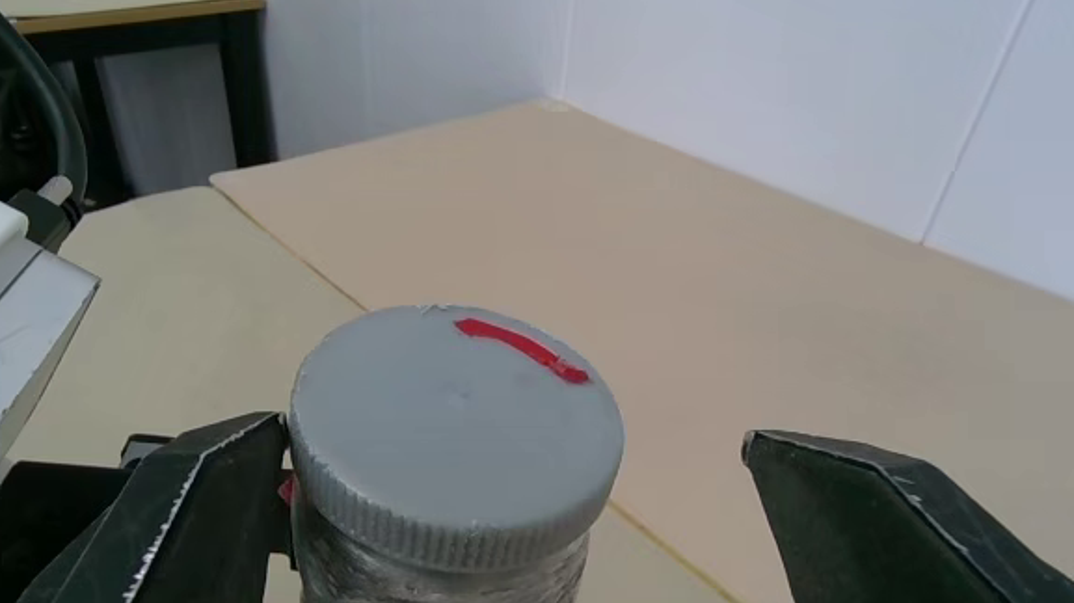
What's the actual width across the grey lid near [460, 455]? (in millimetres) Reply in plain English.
Width-wise, the grey lid near [460, 455] comes in at 41 millimetres.
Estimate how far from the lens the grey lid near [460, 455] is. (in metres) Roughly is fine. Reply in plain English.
The range from the camera to the grey lid near [460, 455] is 0.09 metres.
